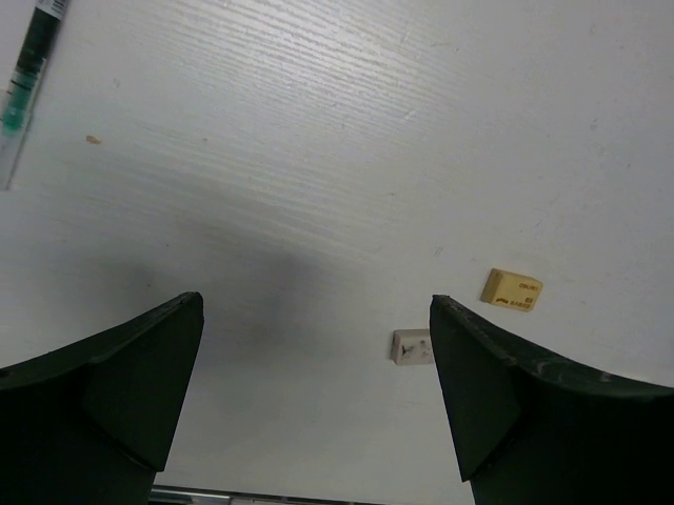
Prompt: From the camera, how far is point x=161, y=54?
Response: I'd estimate 19.5 centimetres.

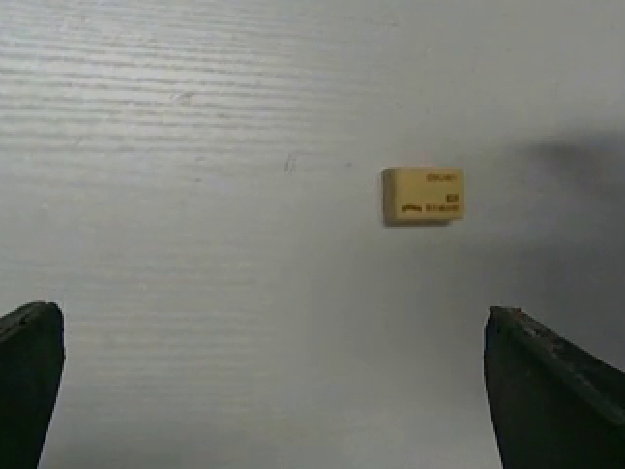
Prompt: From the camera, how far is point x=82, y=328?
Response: I'd estimate 27.9 centimetres.

